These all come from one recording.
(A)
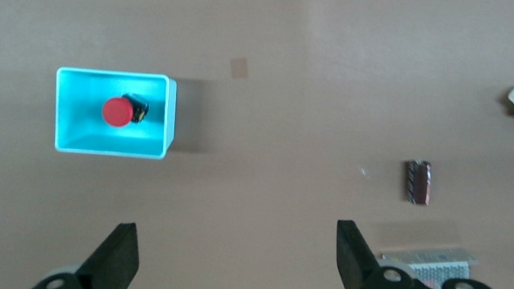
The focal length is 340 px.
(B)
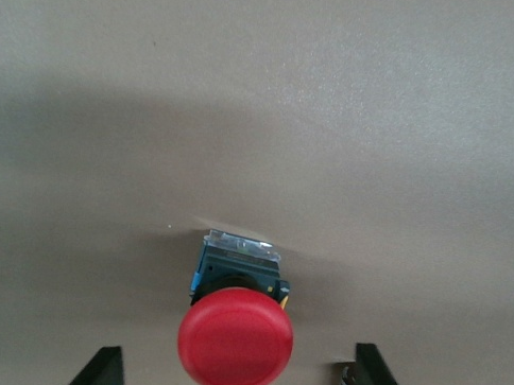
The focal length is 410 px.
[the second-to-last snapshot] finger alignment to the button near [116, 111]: 6.7in to the left; 1.1in up
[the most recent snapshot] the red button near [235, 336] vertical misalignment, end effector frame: 0.8in up
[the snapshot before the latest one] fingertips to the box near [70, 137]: 15.2in
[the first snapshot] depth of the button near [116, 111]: 16.6in
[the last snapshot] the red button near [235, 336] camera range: 5.3in
